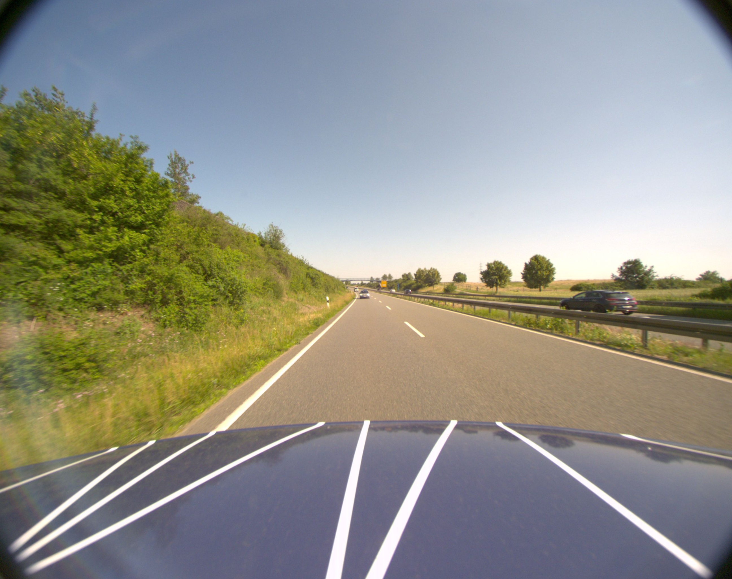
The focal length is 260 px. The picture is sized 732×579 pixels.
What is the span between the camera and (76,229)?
593 centimetres

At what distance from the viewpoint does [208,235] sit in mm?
10923

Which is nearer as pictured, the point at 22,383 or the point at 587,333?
the point at 22,383

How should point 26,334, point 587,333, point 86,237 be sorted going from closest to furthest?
point 26,334
point 86,237
point 587,333

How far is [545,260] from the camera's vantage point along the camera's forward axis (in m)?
57.2

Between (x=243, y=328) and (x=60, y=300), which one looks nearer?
(x=60, y=300)

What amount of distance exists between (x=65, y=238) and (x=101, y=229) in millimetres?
1041

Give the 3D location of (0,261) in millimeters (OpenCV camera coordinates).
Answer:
(-7034, -580, 4924)

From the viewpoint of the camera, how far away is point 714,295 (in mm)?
30111

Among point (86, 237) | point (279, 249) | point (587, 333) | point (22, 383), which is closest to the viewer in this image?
point (22, 383)

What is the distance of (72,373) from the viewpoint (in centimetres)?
408

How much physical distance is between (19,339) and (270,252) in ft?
73.6

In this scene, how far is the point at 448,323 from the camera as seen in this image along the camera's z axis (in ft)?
39.5

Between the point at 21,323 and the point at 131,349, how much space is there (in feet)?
5.57

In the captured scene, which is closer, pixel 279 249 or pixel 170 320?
pixel 170 320

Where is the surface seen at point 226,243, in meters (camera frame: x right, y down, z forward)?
(-6.99, -2.41, 12.72)

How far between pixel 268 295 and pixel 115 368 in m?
11.8

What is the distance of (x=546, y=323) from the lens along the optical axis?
10.6 metres

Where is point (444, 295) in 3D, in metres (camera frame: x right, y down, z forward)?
(16.79, 0.62, 55.68)

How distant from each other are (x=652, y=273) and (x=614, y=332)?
253 feet

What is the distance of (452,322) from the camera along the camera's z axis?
12421 mm

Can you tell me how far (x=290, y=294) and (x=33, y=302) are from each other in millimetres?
17629

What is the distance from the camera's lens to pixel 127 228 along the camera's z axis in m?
7.57
